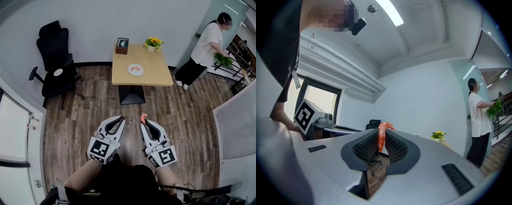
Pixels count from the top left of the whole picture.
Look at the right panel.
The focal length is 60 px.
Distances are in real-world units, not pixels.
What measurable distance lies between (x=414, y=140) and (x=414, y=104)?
4.606ft

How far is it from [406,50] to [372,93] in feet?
6.46

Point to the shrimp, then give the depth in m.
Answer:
[382,138], 0.101 m

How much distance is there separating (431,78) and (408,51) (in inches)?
55.23

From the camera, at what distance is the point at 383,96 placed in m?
1.88

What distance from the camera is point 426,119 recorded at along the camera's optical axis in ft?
3.53

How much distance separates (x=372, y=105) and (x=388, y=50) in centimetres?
208.4

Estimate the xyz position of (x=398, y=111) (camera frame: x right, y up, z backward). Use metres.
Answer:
(0.372, -0.274, -1.490)

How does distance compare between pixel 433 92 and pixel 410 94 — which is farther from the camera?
pixel 410 94

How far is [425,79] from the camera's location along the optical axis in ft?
4.12

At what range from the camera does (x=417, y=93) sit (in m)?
1.32

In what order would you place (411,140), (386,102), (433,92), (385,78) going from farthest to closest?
(385,78) → (386,102) → (433,92) → (411,140)

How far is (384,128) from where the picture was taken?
11.1cm

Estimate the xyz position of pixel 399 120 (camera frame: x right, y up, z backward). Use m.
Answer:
(0.390, -0.472, -1.420)

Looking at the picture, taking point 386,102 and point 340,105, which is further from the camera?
point 386,102

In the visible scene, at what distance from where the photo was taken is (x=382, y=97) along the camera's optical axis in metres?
1.90

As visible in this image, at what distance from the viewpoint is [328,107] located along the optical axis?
3.852 ft

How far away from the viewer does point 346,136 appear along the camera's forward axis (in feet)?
0.22
